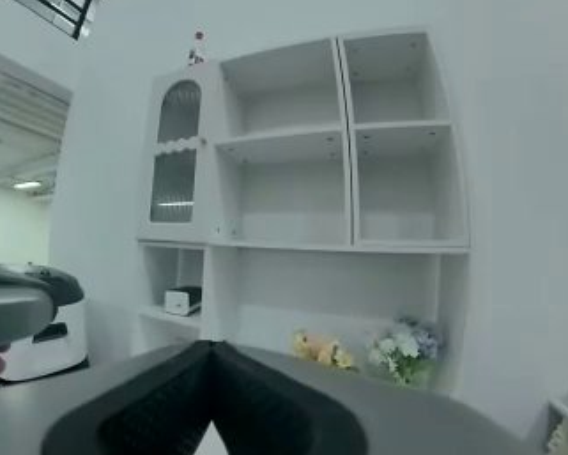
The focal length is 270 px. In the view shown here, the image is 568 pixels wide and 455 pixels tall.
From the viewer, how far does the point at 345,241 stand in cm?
69.7

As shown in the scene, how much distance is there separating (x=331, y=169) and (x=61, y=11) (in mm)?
2686

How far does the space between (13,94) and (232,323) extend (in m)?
2.613

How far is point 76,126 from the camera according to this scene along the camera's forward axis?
140.6cm

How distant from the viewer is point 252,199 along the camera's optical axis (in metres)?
1.010

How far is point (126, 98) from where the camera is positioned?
4.148ft

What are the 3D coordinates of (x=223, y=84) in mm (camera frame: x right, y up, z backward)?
(-201, 525, -877)

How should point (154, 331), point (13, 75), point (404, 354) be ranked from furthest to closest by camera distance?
point (13, 75) → point (154, 331) → point (404, 354)

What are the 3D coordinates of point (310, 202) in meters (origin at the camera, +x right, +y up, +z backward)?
(0.095, 0.087, -0.960)

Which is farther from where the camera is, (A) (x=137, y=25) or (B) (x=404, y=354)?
(A) (x=137, y=25)

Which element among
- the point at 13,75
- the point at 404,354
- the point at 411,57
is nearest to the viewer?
the point at 404,354

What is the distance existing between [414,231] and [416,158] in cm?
24.1

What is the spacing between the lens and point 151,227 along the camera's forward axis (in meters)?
0.820

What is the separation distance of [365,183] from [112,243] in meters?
1.221

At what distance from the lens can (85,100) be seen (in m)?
1.410

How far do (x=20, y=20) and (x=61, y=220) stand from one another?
1490 mm

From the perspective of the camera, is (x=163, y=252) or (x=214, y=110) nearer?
(x=214, y=110)

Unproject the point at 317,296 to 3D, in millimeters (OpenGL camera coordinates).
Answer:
(121, -239, -939)

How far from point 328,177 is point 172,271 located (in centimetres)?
70.3

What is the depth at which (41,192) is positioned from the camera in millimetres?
4127

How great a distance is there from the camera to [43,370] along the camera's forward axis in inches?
28.08

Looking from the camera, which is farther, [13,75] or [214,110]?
[13,75]

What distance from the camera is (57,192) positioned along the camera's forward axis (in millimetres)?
1404
